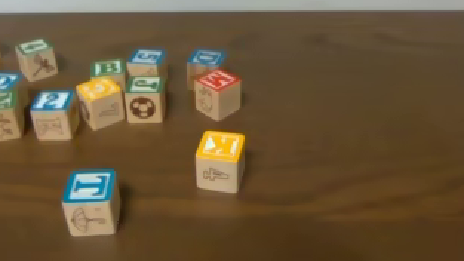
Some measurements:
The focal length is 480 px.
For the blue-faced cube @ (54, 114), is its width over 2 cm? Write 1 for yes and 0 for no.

1

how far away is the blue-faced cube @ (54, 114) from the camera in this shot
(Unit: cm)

38.0 cm

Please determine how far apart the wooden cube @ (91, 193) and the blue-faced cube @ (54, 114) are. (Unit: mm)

104 mm

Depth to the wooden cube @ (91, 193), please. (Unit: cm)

30.1 cm

